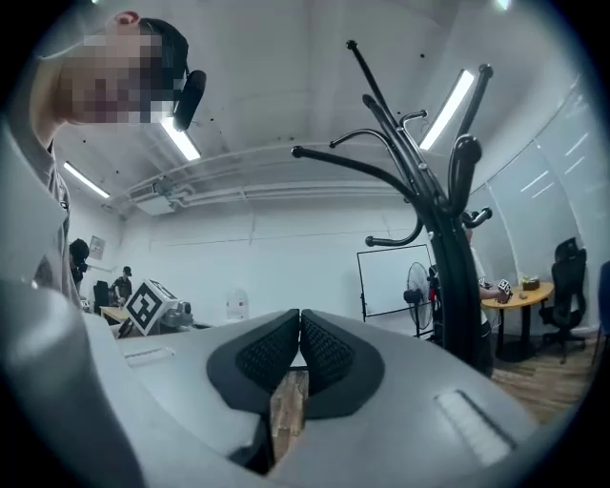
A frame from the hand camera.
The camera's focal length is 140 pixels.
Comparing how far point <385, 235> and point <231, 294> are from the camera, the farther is point <385, 235>.
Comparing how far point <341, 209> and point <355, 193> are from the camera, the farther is point <341, 209>.
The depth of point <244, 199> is 2.19 m.
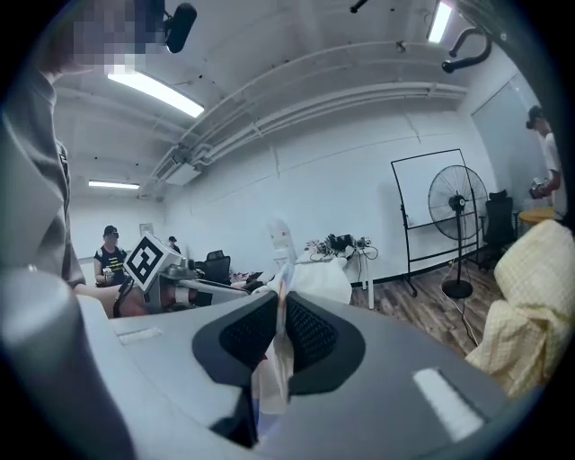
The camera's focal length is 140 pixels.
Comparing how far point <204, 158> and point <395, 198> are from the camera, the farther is point <204, 158>.
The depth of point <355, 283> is 1.92 m.
